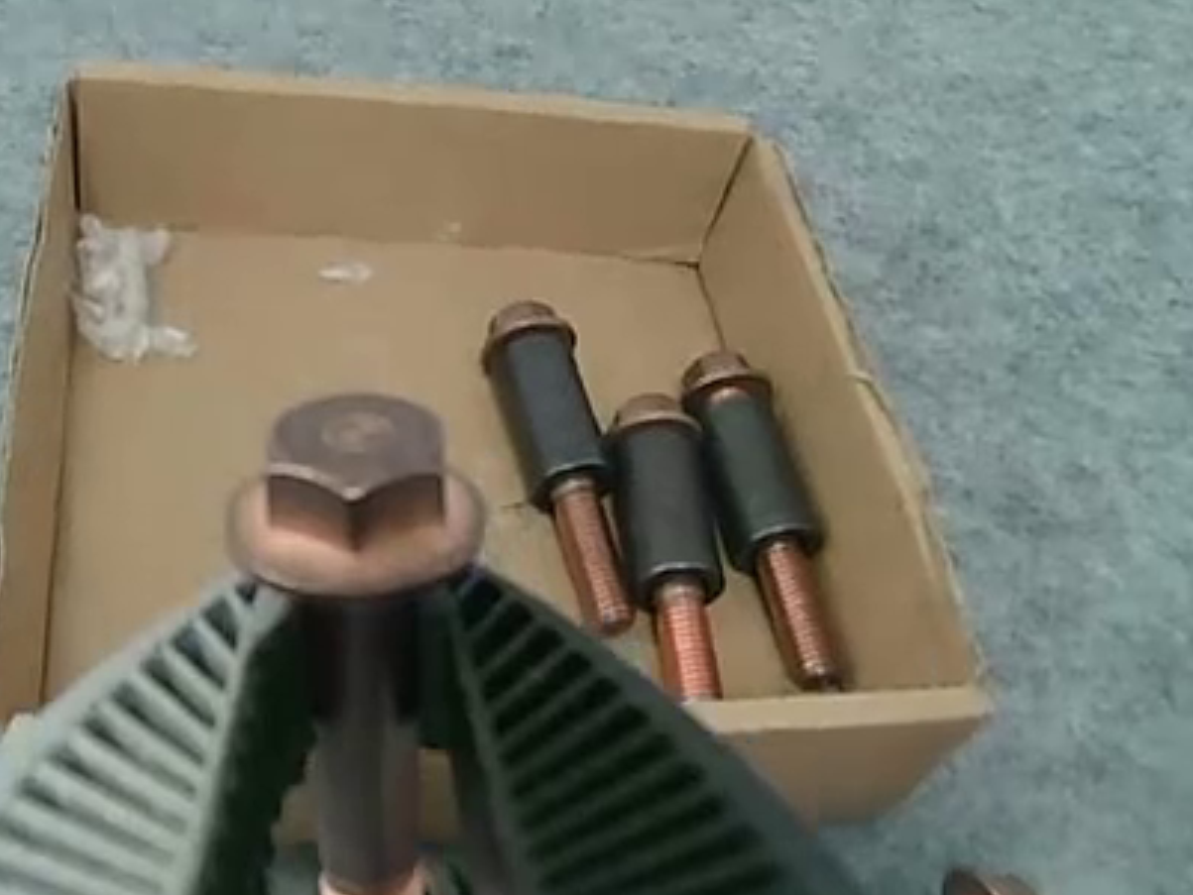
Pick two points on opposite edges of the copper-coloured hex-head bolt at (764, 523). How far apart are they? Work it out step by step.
Physical size ≈ 1.9 cm
Endpoints: (725, 539), (814, 505)
Apparent size = √((814 - 725)² + (539 - 505)²) = 95 px
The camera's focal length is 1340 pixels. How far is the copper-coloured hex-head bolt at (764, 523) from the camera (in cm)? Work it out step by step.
Distance = focal length × physical size / apparent size = 1340 × 1.9 / 95 = 26.8 cm
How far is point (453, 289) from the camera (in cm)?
31.1
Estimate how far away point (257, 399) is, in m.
0.280
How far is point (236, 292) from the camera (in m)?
0.299
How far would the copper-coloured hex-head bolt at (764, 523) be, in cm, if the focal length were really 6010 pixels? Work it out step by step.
Distance = focal length × physical size / apparent size = 6010 × 1.9 / 95 = 120.2 cm
